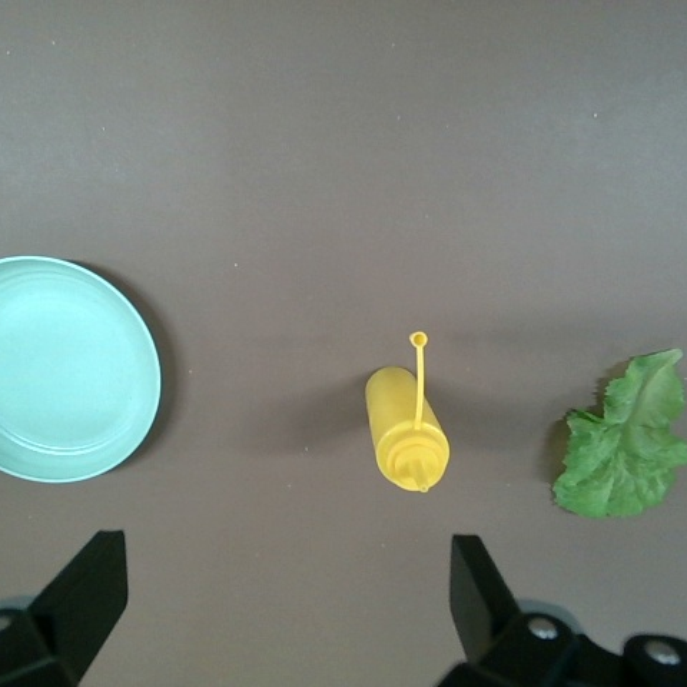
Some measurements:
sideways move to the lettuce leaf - 280 mm right
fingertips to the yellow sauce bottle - 198 mm
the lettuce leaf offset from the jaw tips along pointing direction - 325 mm
